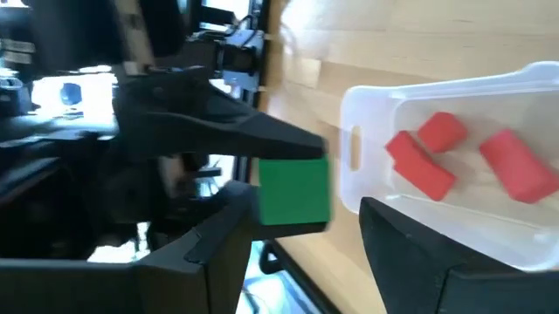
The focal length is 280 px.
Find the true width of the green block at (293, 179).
about 3.0 centimeters
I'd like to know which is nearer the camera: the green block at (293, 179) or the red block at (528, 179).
the green block
